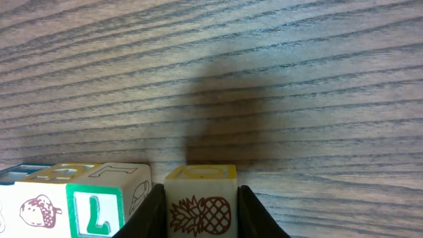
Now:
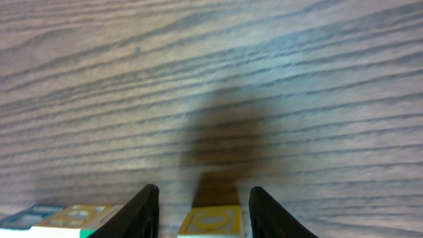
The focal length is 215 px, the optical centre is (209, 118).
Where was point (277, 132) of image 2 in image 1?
[281, 84]
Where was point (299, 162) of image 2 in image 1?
[303, 117]
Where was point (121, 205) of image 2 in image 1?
[111, 162]
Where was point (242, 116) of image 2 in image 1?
[243, 66]
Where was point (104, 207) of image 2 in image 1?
[94, 165]
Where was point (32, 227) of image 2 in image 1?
[16, 182]
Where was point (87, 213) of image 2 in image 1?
[76, 169]
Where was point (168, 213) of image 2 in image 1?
[161, 171]
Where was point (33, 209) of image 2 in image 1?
[20, 167]
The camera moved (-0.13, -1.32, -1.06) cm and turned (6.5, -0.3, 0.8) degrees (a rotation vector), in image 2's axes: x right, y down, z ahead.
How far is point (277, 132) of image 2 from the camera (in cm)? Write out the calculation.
Match in image 1: (281, 84)
Lens distortion: small
Without the rotation = (281, 84) rotated by (-6.5, 0.3, -0.8) degrees = (281, 108)
Parallax in y = 108 − 132 = -24 px
Pixels from centre = 108 − 118 = -10 px
Depth = (focal length × move down − pixels from centre × move ahead) / parallax = (215 × (-1.32) − (-10) × (-1.06)) / (-24) = (-283.8 − 10.6) / (-24) = -294.4 / (-24) = 12.3 cm
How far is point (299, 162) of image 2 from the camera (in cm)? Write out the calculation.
Match in image 1: (303, 117)
Lens distortion: small
Without the rotation = (303, 117) rotated by (-6.5, 0.3, -0.8) degrees = (305, 140)
Parallax in y = 140 − 162 = -22 px
Pixels from centre = 140 − 118 = 22 px
Depth = (focal length × move down − pixels from centre × move ahead) / parallax = (215 × (-1.32) − 22 × (-1.06)) / (-22) = (-283.8 − (-23.32)) / (-22) = -260.48 / (-22) = 11.8 cm
